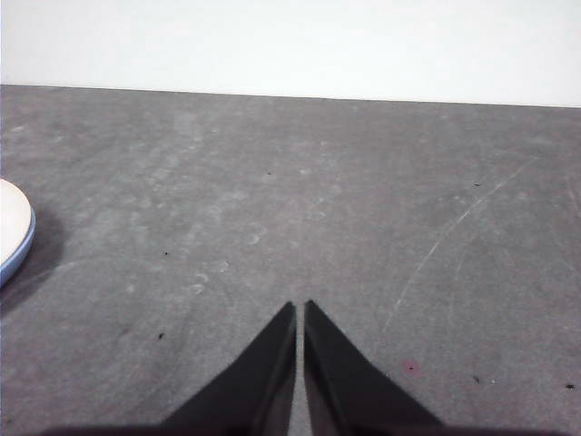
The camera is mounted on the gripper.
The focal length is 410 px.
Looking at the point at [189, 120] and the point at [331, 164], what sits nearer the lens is the point at [331, 164].
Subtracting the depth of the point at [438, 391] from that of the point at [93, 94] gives 47.0 centimetres.
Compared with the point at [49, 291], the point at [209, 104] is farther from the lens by 37.4 centimetres.
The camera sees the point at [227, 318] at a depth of 28.1 centimetres.
